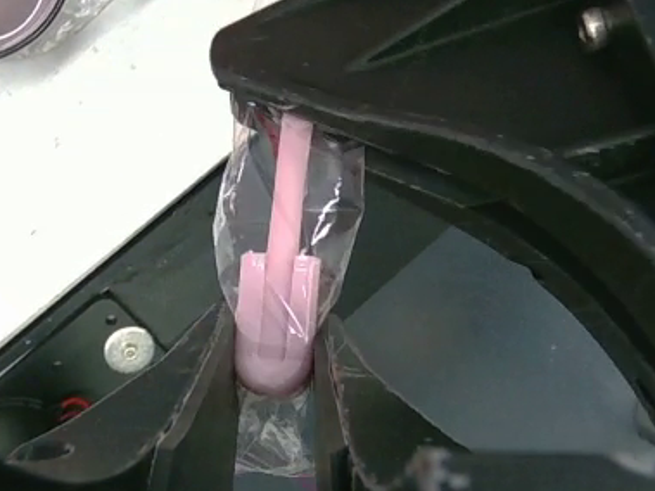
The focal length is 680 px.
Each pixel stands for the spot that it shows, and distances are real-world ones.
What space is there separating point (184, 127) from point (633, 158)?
1.034 feet

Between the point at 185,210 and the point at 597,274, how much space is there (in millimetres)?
317

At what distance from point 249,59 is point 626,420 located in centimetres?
56.2

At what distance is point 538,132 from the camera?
0.371ft

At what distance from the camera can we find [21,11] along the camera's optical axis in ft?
1.083

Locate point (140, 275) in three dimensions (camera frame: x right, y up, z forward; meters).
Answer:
(-0.111, -0.018, 0.398)

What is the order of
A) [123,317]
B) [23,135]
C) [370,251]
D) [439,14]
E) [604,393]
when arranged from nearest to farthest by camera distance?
[439,14], [23,135], [123,317], [370,251], [604,393]

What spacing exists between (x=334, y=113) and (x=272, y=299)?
37 millimetres

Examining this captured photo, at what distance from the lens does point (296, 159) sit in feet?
0.446

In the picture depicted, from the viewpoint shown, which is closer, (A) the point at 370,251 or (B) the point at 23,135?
(B) the point at 23,135

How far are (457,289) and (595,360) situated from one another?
0.516 feet

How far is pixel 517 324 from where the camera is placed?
0.517 metres

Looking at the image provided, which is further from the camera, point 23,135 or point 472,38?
point 23,135

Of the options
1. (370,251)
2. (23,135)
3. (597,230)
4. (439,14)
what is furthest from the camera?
(370,251)

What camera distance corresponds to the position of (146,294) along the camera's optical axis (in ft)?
1.321

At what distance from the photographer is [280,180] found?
0.440ft

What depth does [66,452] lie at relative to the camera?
0.070 m

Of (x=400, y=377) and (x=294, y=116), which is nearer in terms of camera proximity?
(x=294, y=116)

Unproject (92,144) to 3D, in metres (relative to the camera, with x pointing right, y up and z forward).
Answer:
(-0.130, 0.056, 0.370)

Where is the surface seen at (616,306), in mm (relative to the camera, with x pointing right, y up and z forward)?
(49, -10, 116)

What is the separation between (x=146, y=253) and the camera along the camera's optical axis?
15.59 inches

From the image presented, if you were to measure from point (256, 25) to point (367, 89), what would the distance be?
3.3 cm

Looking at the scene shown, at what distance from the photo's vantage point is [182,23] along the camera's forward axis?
1.220 feet
